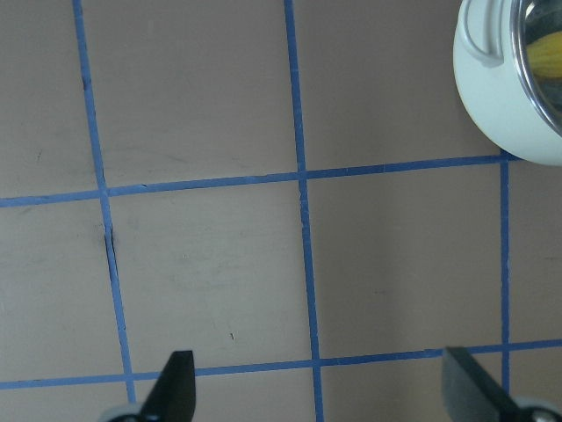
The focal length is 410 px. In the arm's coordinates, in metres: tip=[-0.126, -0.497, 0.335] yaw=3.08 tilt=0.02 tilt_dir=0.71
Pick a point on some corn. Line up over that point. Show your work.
Corn: pixel (545, 52)
Going straight down, the gripper lands at: (298, 226)
Offset right in the image ≈ 0.238 m
Offset up in the image ≈ 0.180 m
Image right, in the arm's axes = (cos(yaw), sin(yaw)) = (cos(3.08), sin(3.08)) = (-0.998, 0.062)
Image up, in the arm's axes = (-sin(yaw), cos(yaw)) = (-0.062, -0.998)
Move = offset right * image right + offset up * image up = 0.238 * (-0.998, 0.062) + 0.180 * (-0.062, -0.998) = (-0.249, -0.165) m
Target = tip + move = (-0.126, -0.497) + (-0.249, -0.165) = (-0.375, -0.662) m
Length of the move = sqrt((-0.249)^2 + (-0.165)^2) = 0.299 m
Already lined up (within 0.02 m)? 0.299 >= 0.02, so no
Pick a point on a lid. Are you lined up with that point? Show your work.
Lid: pixel (536, 18)
Going straight down, the gripper lands at: (298, 226)
Offset right in the image ≈ 0.250 m
Offset up in the image ≈ 0.225 m
Image right, in the arm's axes = (cos(yaw), sin(yaw)) = (cos(3.08), sin(3.08)) = (-0.998, 0.062)
Image up, in the arm's axes = (-sin(yaw), cos(yaw)) = (-0.062, -0.998)
Move = offset right * image right + offset up * image up = 0.250 * (-0.998, 0.062) + 0.225 * (-0.062, -0.998) = (-0.263, -0.209) m
Target = tip + move = (-0.126, -0.497) + (-0.263, -0.209) = (-0.389, -0.706) m
Length of the move = sqrt((-0.263)^2 + (-0.209)^2) = 0.336 m
Lined up (within 0.02 m)? 0.336 >= 0.02, so no
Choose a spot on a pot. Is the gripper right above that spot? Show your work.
Pot: pixel (514, 105)
Going straight down, the gripper lands at: (298, 226)
Offset right in the image ≈ 0.195 m
Offset up in the image ≈ 0.126 m
Image right, in the arm's axes = (cos(yaw), sin(yaw)) = (cos(3.08), sin(3.08)) = (-0.998, 0.062)
Image up, in the arm's axes = (-sin(yaw), cos(yaw)) = (-0.062, -0.998)
Move = offset right * image right + offset up * image up = 0.195 * (-0.998, 0.062) + 0.126 * (-0.062, -0.998) = (-0.202, -0.114) m
Target = tip + move = (-0.126, -0.497) + (-0.202, -0.114) = (-0.328, -0.611) m
Length of the move = sqrt((-0.202)^2 + (-0.114)^2) = 0.232 m
Lined up (within 0.02 m)? 0.232 >= 0.02, so no
